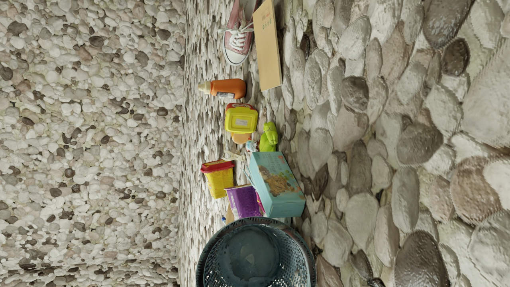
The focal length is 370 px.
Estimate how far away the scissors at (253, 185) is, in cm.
87.6
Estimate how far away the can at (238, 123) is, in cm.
114.8
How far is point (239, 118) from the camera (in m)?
1.020
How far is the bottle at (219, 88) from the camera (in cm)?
115.0
